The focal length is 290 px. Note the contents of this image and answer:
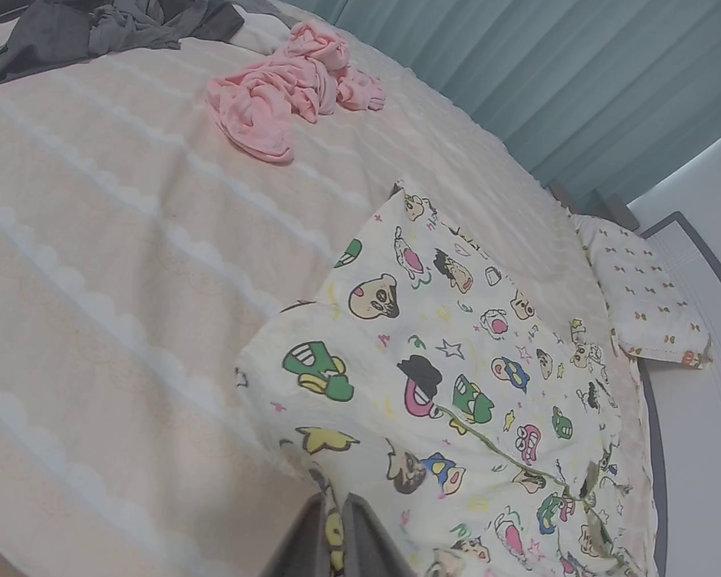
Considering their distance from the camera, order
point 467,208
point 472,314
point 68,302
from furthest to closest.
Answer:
point 467,208 > point 472,314 > point 68,302

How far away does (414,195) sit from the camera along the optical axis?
0.354 metres

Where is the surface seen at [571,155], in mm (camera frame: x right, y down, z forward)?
(1066, -712, 1292)

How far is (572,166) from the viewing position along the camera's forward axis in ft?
4.388

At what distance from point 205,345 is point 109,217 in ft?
0.398

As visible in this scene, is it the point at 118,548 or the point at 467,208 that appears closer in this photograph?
the point at 118,548

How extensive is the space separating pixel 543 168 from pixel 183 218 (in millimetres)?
1705

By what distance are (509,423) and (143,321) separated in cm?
30.4

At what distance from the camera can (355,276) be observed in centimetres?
23.9

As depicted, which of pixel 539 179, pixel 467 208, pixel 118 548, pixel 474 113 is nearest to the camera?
pixel 118 548

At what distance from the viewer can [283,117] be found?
0.315m

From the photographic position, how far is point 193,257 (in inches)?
7.18

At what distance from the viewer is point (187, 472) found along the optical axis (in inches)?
4.45

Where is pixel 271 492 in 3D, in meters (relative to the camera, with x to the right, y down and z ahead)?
(-0.047, 0.108, 0.128)

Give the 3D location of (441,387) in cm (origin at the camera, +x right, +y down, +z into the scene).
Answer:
(6.6, 7.6, 22.1)

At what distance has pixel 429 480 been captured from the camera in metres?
0.159

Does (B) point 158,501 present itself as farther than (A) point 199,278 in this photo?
No

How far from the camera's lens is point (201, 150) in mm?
246

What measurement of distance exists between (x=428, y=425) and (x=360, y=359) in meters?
0.072

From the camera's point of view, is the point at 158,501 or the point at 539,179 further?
the point at 539,179

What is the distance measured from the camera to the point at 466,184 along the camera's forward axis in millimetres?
529

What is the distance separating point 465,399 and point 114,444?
247 millimetres

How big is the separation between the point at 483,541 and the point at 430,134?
0.678 metres
